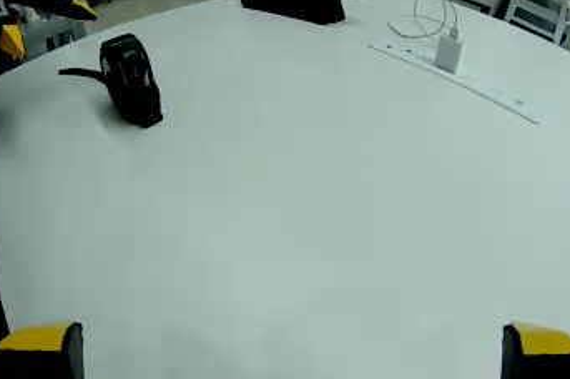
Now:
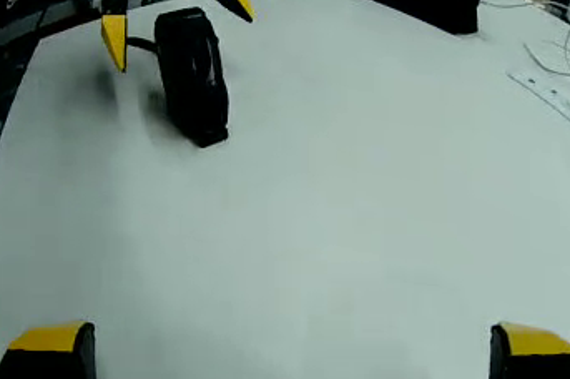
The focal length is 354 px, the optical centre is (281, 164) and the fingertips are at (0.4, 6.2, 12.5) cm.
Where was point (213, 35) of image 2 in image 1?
[143, 50]
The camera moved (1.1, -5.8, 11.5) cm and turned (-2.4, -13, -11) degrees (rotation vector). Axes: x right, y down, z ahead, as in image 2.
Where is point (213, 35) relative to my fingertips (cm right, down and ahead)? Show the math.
Match in image 1: (143, 50)
Lens distortion: too large to triangulate
Depth ≈ 24.1 cm
Right of the camera ≈ -4.9 cm
Down from the camera ≈ -9.3 cm
Offset = (right, down, depth) − fingertips = (-4.9, -9.3, 24.1) − (0.4, 6.2, 12.5) = (-5.3, -15.5, 11.6) cm
Would the fingertips close on that exact spot? no
